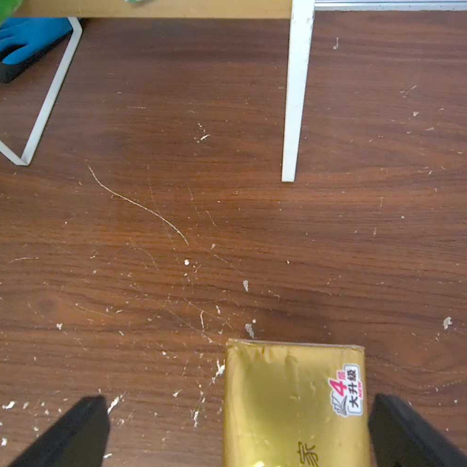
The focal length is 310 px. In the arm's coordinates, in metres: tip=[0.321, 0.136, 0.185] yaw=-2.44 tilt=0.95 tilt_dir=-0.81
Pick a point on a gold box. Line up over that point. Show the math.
Gold box: pixel (297, 438)
Going straight down, the gripper lands at: (245, 416)
Error right in the picture: about 0.027 m
Error up in the picture: about -0.010 m
Picture right, in the arm's axes = (cos(yaw), sin(yaw)) = (cos(-2.44), sin(-2.44)) = (-0.764, -0.645)
Picture up, in the arm's axes = (-sin(yaw), cos(yaw)) = (0.645, -0.764)
Move = error right * picture right + error up * picture up = 0.027 * (-0.764, -0.645) + (-0.010) * (0.645, -0.764) = (-0.027, -0.010) m
New position = tip + move = (0.321, 0.136) + (-0.027, -0.010) = (0.294, 0.126) m
Distance to move = sqrt((-0.027)^2 + (-0.010)^2) = 0.029 m
Lined up before moving (within 0.02 m)? 0.029 >= 0.02, so no
